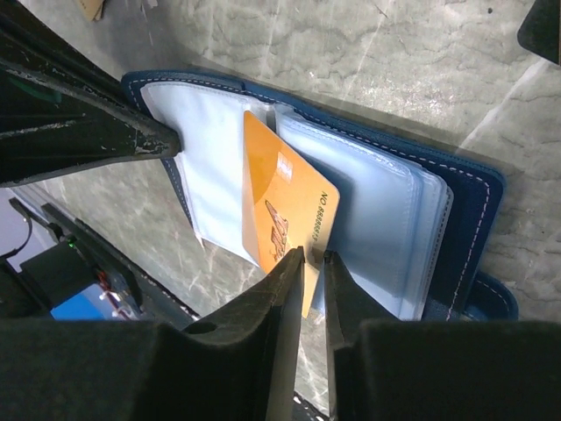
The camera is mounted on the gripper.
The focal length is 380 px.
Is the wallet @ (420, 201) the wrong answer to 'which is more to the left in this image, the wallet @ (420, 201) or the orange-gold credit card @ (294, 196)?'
yes
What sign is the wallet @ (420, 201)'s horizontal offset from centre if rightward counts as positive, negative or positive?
positive
